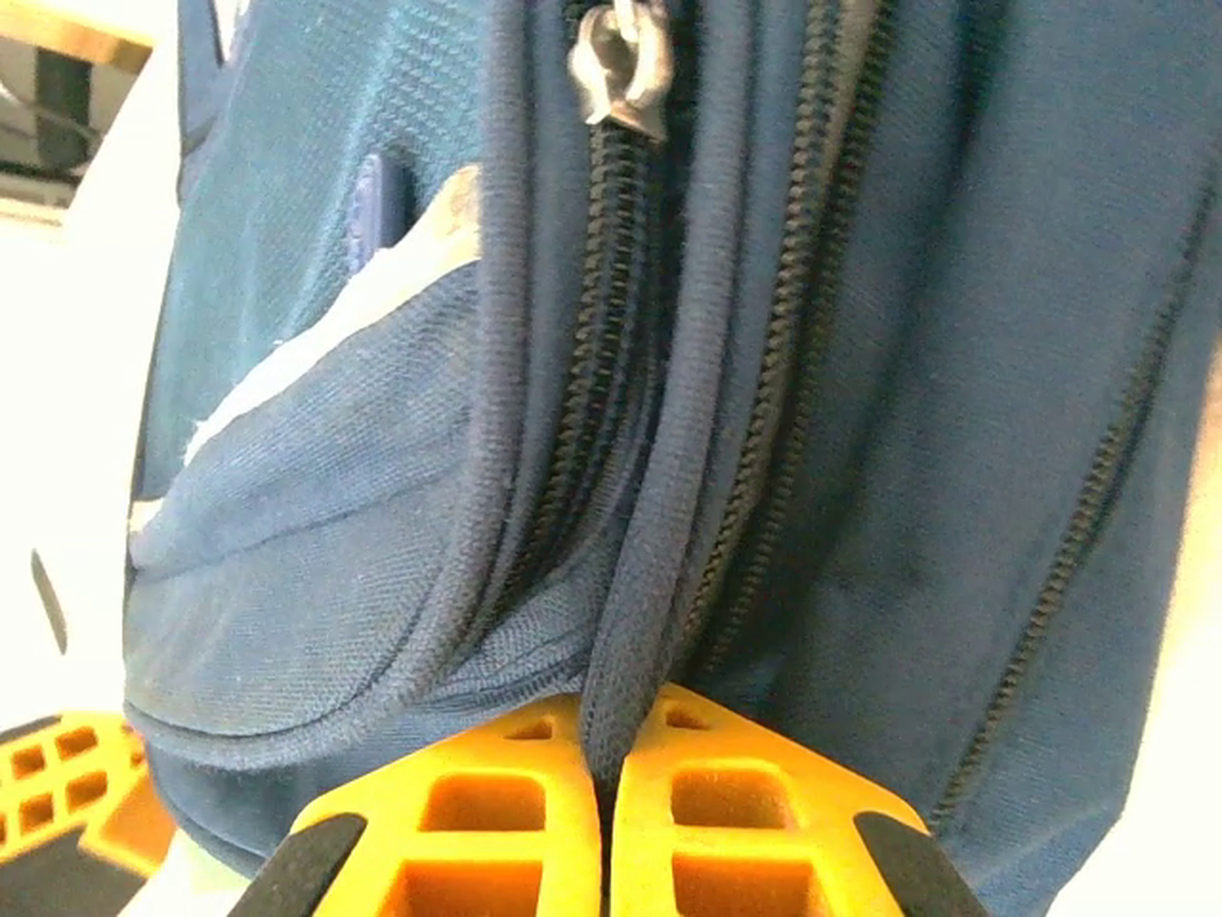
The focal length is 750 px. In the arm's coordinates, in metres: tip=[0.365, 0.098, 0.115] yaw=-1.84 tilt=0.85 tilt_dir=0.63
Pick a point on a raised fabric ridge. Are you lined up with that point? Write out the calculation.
Raised fabric ridge: at (659, 556)
Spot straight below the gripper: (700, 692)
Error right in the picture ≈ 0.018 m, after correcting for the viewing angle (in raw pixels, the point is left of the landing spot)
Error up in the picture ≈ 0.023 m
Picture right, in the arm's axes = (cos(yaw), sin(yaw)) = (cos(-1.84), sin(-1.84)) = (-0.266, -0.964)
Picture up, in the arm's axes = (-sin(yaw), cos(yaw)) = (0.964, -0.266)
Move = error right × picture right + error up × picture up = 0.018 × (-0.266, -0.964) + 0.023 × (0.964, -0.266) = (0.017, -0.023) m
Target = tip + move = (0.365, 0.098) + (0.017, -0.023) = (0.382, 0.075) m
Length of the move = √(0.017² + (-0.023)²) = 0.029 m
Lined up (within 0.02 m)? 0.029 ≥ 0.02, so no
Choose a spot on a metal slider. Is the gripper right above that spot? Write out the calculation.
Metal slider: at (623, 65)
Spot straight below the gripper: (700, 692)
Error right in the picture ≈ 0.017 m, after correcting for the viewing angle (in raw pixels, the point is left of the landing spot)
Error up in the picture ≈ 0.070 m
Picture right, in the arm's axes = (cos(yaw), sin(yaw)) = (cos(-1.84), sin(-1.84)) = (-0.266, -0.964)
Picture up, in the arm's axes = (-sin(yaw), cos(yaw)) = (0.964, -0.266)
Move = error right × picture right + error up × picture up = 0.017 × (-0.266, -0.964) + 0.070 × (0.964, -0.266) = (0.063, -0.035) m
Target = tip + move = (0.365, 0.098) + (0.063, -0.035) = (0.428, 0.063) m
Length of the move = √(0.063² + (-0.035)²) = 0.072 m
Lined up (within 0.02 m)? 0.072 ≥ 0.02, so no
